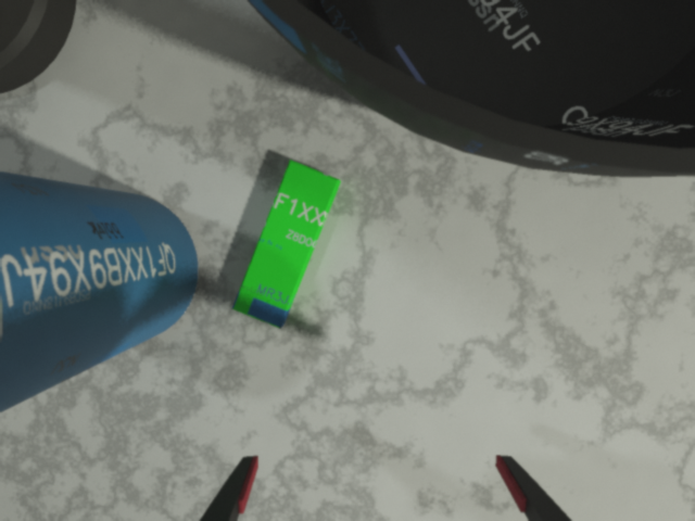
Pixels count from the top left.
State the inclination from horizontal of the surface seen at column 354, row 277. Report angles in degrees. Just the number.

0

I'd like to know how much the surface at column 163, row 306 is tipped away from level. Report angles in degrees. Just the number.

90

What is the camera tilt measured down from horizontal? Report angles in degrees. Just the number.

86

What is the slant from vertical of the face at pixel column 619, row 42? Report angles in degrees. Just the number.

90

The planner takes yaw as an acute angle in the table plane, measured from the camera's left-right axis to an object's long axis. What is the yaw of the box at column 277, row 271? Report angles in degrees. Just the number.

68

